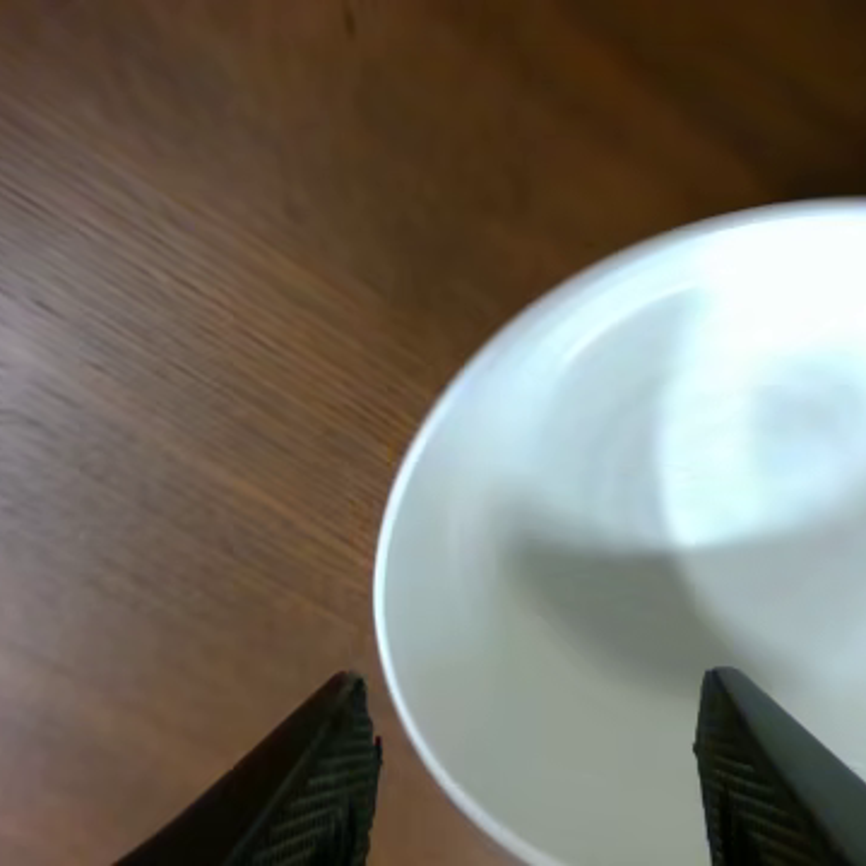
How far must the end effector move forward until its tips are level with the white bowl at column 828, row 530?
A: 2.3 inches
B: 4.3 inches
A
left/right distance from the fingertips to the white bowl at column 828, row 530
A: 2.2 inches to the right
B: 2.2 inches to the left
A
